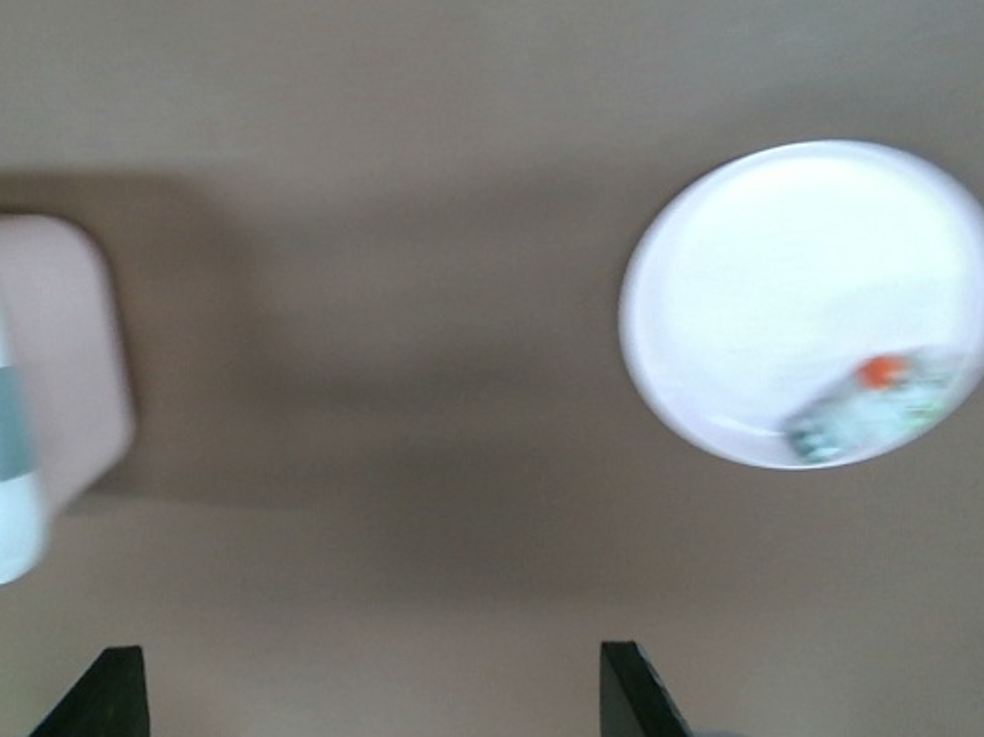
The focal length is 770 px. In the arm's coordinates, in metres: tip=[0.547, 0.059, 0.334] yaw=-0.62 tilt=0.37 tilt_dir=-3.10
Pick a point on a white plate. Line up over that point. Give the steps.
White plate: pixel (807, 259)
Where the gripper would land: (563, 295)
Error right in the picture ≈ 0.131 m
Error up in the picture ≈ 0.028 m
Picture right, in the arm's axes = (cos(yaw), sin(yaw)) = (cos(-0.62), sin(-0.62)) = (0.814, -0.581)
Picture up, in the arm's axes = (-sin(yaw), cos(yaw)) = (0.581, 0.814)
Move = error right * picture right + error up * picture up = 0.131 * (0.814, -0.581) + 0.028 * (0.581, 0.814) = (0.123, -0.053) m
New position = tip + move = (0.547, 0.059) + (0.123, -0.053) = (0.670, 0.006) m
Distance to move = sqrt(0.123^2 + (-0.053)^2) = 0.134 m
Already lined up (within 0.02 m)? 0.134 >= 0.02, so no
